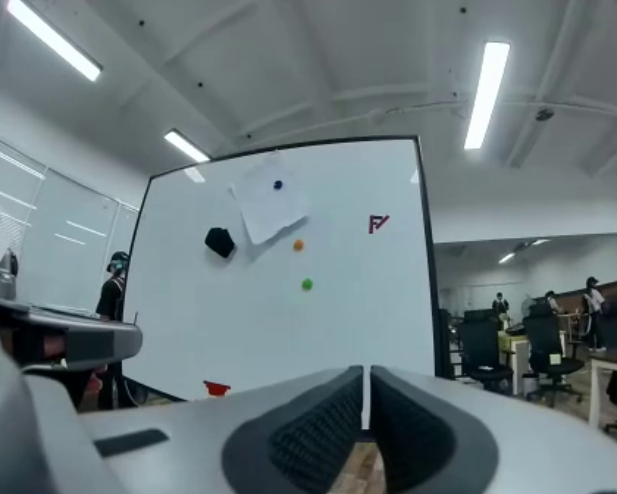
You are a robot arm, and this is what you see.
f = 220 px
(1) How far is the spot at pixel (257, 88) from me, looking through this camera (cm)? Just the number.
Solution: 275
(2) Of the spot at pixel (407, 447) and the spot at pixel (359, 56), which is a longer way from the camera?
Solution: spot at pixel (359, 56)
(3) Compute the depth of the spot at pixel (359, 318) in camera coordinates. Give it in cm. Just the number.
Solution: 56
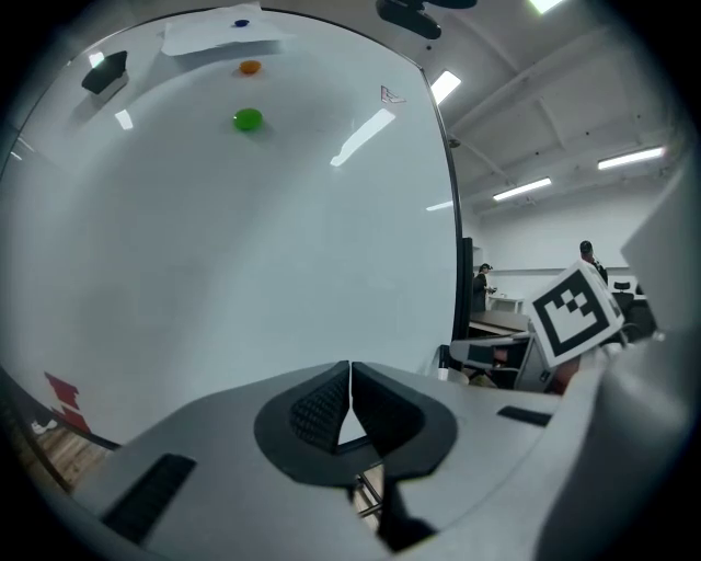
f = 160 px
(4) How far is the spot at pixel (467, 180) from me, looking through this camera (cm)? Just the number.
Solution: 322
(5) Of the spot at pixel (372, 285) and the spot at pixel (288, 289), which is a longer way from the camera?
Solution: spot at pixel (372, 285)
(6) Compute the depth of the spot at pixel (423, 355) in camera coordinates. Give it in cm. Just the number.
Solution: 23
